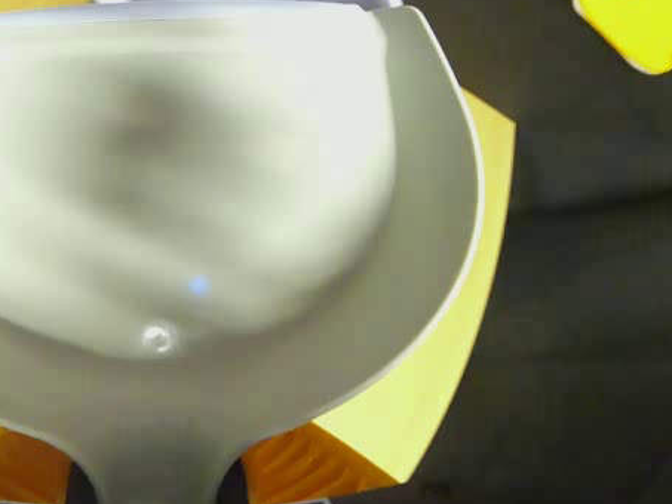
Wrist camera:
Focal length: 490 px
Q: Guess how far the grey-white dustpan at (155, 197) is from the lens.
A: Maybe 14.9 cm.
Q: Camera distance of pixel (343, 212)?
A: Looks like 16.7 cm.
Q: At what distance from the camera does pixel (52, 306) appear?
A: It's 13.4 cm away.
